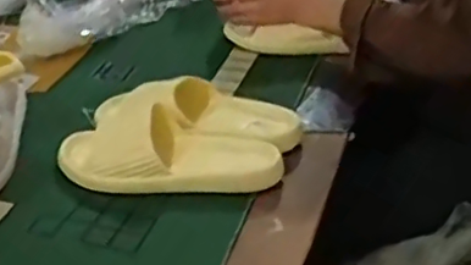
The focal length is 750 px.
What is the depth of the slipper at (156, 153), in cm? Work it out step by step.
Edges: (57, 153), (281, 153)
Physical size across the view ≈ 23.9 cm
Size in pixels = 281 - 57 = 224 px
Depth = focal length × physical size / size in pixels = 750 × 23.9 / 224 = 80.0 cm
